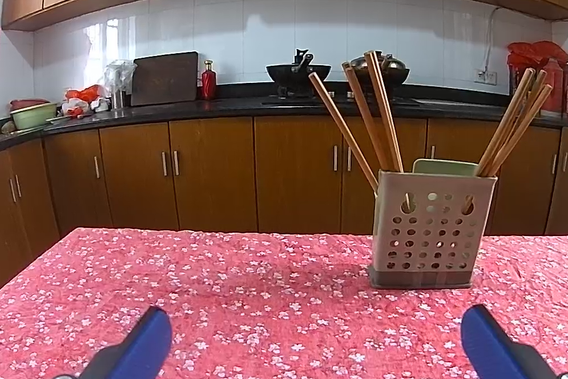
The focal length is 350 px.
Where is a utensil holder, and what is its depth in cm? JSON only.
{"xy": [428, 218], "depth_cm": 36.5}
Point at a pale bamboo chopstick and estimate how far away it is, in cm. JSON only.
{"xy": [377, 143], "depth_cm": 33.3}
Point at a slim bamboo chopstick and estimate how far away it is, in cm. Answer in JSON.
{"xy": [374, 70], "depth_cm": 28.6}
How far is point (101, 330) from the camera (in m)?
0.298
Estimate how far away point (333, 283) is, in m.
0.411
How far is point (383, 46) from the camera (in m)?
1.828
